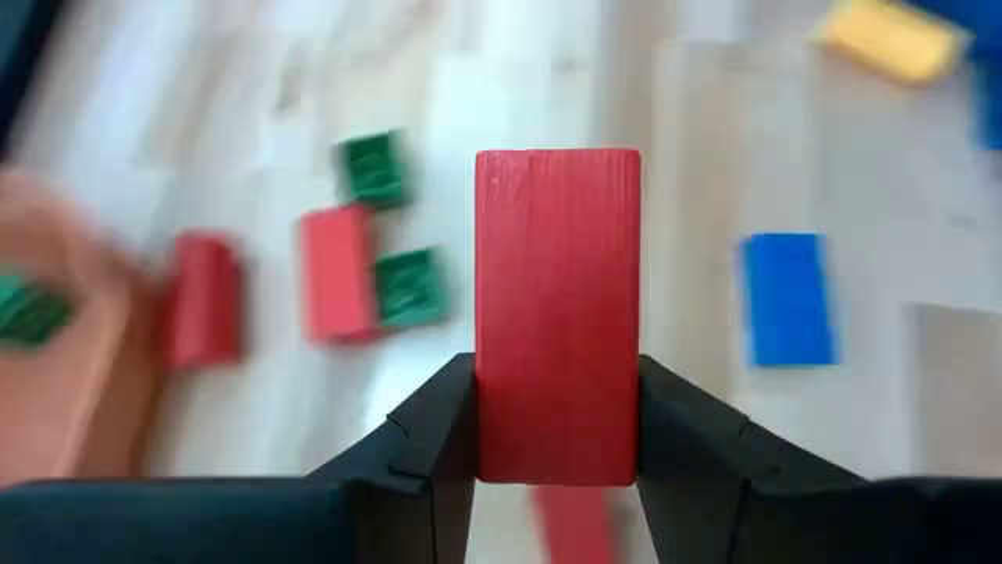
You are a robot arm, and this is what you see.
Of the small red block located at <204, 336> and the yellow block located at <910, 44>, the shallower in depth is the small red block.
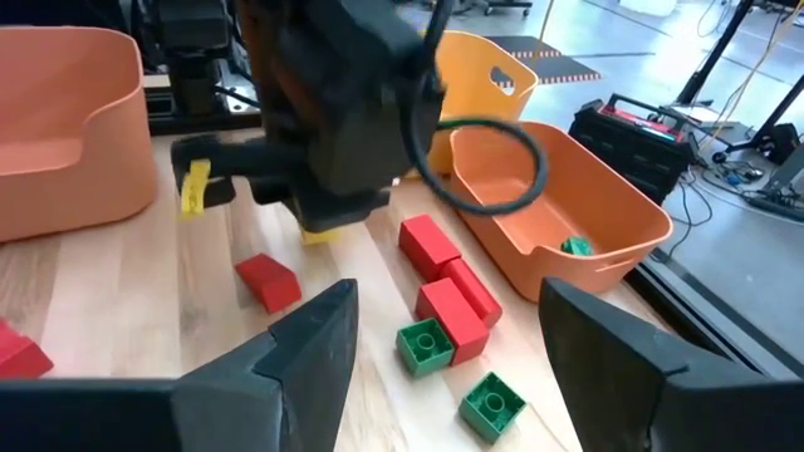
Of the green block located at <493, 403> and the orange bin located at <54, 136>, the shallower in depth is the green block.
